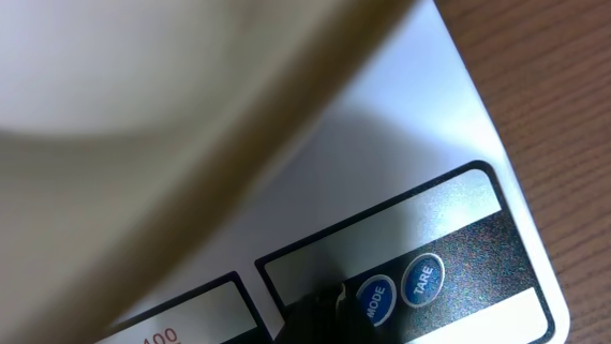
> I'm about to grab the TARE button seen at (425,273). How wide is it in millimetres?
Around 11 millimetres across.
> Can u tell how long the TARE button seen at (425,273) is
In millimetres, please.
Maybe 16 millimetres.
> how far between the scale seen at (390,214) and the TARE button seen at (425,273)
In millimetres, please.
19 millimetres or so.
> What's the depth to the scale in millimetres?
Around 93 millimetres.
